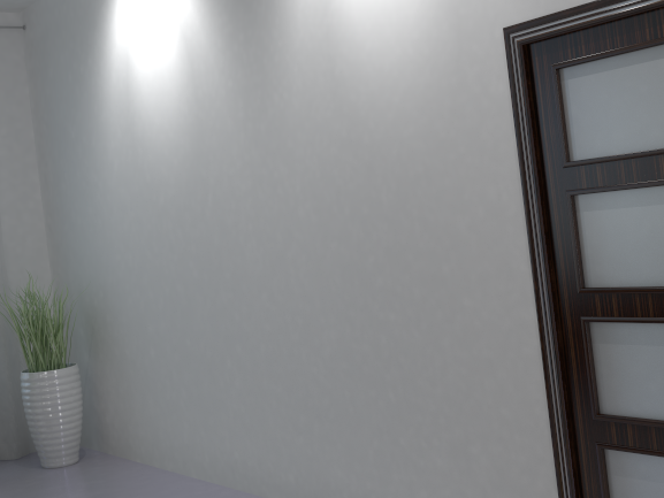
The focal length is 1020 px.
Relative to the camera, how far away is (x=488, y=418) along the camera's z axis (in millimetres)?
4077

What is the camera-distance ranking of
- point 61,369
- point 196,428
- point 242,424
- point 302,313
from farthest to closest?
1. point 61,369
2. point 196,428
3. point 242,424
4. point 302,313

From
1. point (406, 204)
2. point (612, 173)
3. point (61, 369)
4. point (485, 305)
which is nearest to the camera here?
point (612, 173)

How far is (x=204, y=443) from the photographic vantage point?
589 cm

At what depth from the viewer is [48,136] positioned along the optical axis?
7173 millimetres

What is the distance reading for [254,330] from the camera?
17.5 feet

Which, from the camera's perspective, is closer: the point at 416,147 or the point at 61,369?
the point at 416,147

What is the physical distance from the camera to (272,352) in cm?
523

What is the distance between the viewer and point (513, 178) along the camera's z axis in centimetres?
383

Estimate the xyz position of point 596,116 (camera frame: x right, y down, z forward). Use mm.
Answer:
(907, -455, 3555)

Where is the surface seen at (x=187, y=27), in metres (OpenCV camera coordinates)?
(-0.79, -1.22, 5.53)

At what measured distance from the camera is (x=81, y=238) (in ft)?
22.7

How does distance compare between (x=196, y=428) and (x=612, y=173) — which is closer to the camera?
(x=612, y=173)

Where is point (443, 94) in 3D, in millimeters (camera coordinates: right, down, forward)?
(440, -611, 4060)

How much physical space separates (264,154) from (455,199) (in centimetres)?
133

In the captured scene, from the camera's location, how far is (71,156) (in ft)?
22.6

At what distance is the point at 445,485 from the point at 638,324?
1.21m

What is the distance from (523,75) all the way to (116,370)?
393cm

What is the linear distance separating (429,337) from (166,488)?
2.31 m

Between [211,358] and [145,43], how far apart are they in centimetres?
188

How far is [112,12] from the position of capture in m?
6.20

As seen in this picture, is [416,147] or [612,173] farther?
[416,147]

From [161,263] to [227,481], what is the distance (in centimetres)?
133
